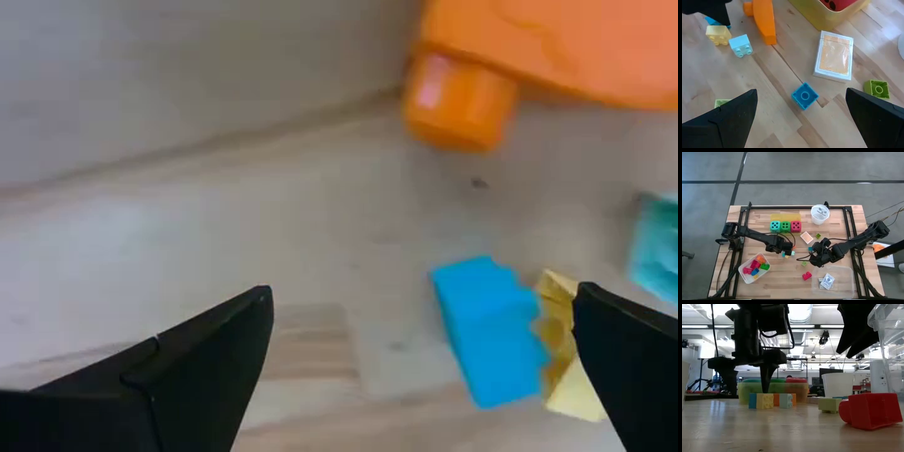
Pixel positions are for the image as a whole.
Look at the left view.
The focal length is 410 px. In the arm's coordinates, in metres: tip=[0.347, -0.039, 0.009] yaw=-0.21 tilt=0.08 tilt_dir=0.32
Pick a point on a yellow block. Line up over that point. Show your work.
Yellow block: pixel (565, 364)
Where the gripper would land: (409, 266)
Offset right in the image ≈ 0.039 m
Offset up in the image ≈ -0.017 m
Image right, in the arm's axes = (cos(yaw), sin(yaw)) = (cos(-0.21), sin(-0.21)) = (0.978, -0.208)
Image up, in the arm's axes = (-sin(yaw), cos(yaw)) = (0.208, 0.978)
Move = offset right * image right + offset up * image up = 0.039 * (0.978, -0.208) + (-0.017) * (0.208, 0.978) = (0.035, -0.025) m
Goal = tip + move = (0.347, -0.039) + (0.035, -0.025) = (0.382, -0.064) m
Length of the move = sqrt(0.035^2 + (-0.025)^2) = 0.043 m
Lined up to begin with (within 0.02 m)? 0.043 >= 0.02, so no
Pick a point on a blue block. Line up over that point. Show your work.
Blue block: pixel (489, 329)
Where the gripper would land: (409, 266)
Offset right in the image ≈ 0.016 m
Offset up in the image ≈ -0.005 m
Image right, in the arm's axes = (cos(yaw), sin(yaw)) = (cos(-0.21), sin(-0.21)) = (0.978, -0.208)
Image up, in the arm's axes = (-sin(yaw), cos(yaw)) = (0.208, 0.978)
Move = offset right * image right + offset up * image up = 0.016 * (0.978, -0.208) + (-0.005) * (0.208, 0.978) = (0.015, -0.008) m
Goal = tip + move = (0.347, -0.039) + (0.015, -0.008) = (0.362, -0.047) m
Length of the move = sqrt(0.015^2 + (-0.008)^2) = 0.017 m
Lined up to begin with (within 0.02 m)? 0.017 < 0.02, so yes
